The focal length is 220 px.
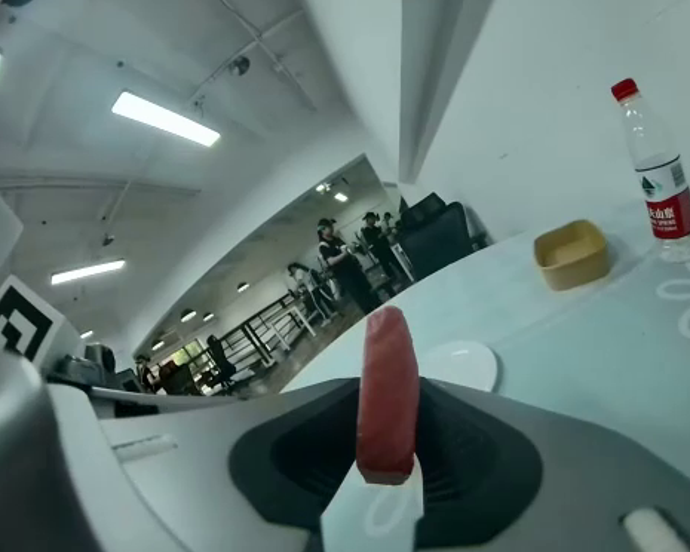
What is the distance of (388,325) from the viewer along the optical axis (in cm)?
9.8

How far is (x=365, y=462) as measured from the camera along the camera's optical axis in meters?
0.07

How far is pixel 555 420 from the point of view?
4.3cm

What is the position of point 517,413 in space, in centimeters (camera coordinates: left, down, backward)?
(-5.3, 4.6, -5.2)

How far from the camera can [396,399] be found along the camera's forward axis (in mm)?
80

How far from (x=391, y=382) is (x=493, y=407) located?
0.04m

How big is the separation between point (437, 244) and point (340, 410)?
133.5 centimetres

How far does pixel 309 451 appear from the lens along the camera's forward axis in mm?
66

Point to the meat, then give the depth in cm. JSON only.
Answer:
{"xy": [388, 396], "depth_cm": 8.1}

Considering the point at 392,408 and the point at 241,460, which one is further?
the point at 392,408

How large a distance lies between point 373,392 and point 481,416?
0.04m

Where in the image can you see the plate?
(462, 364)

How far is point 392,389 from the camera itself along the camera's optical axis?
0.08 metres

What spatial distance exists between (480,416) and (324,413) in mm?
53

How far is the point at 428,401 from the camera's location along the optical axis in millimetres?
76

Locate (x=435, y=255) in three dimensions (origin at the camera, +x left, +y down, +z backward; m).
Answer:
(-0.551, -0.125, -1.291)

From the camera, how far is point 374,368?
0.09 m

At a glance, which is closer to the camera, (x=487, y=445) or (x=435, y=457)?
(x=487, y=445)
